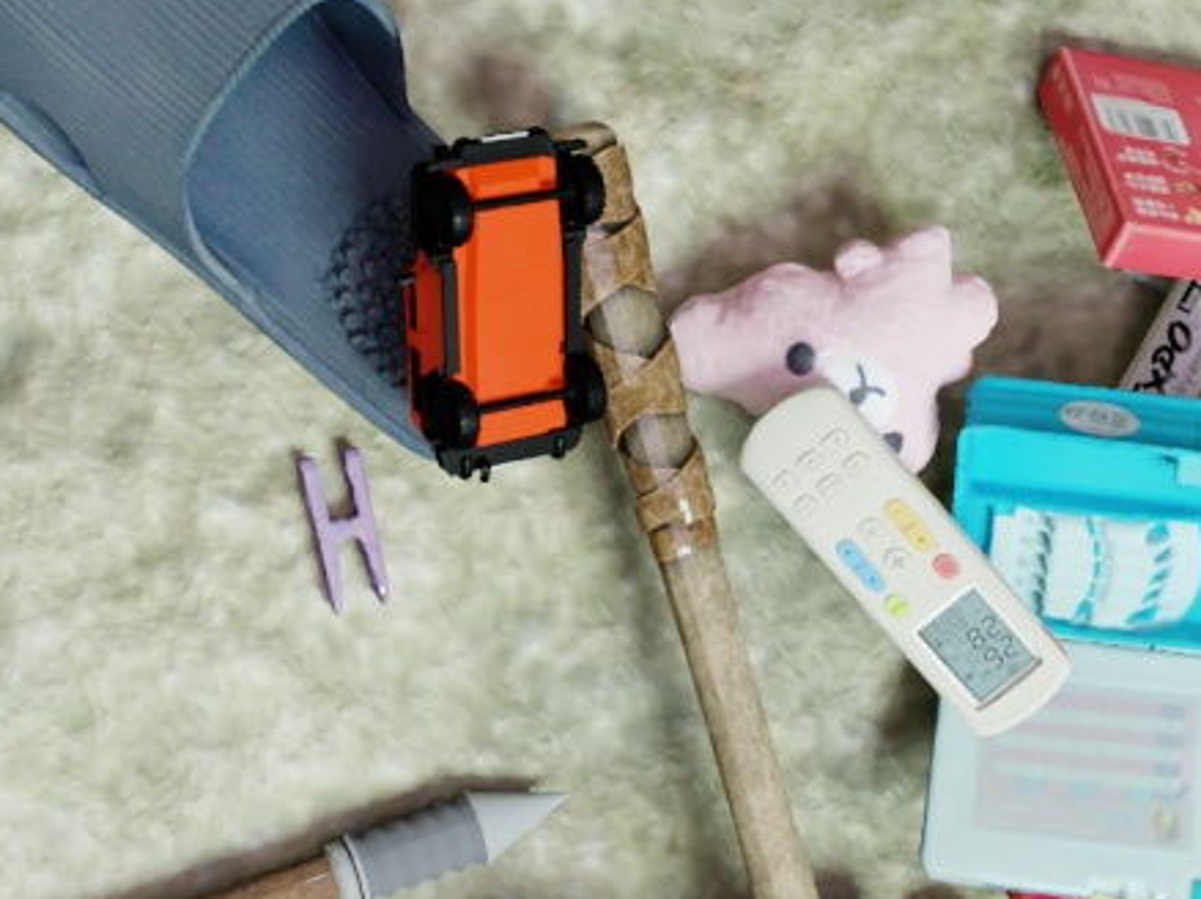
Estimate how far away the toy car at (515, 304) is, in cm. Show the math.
Edge pixels: (486, 136), (484, 479)
Physical size: about 9.8 cm
Size in the image = sqrt((486 - 484)^2 + (479 - 136)^2) = 343 px
Focal length: about 2520 px
Depth = focal length * physical size / size in the image = 2520 * 9.8 / 343 = 72.0 cm
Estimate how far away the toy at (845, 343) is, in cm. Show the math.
Edge pixels: (667, 323), (996, 323)
Physical size: about 10.5 cm
Size in the image = 996 - 667 = 329 px
Depth = focal length * physical size / size in the image = 2520 * 10.5 / 329 = 80.4 cm
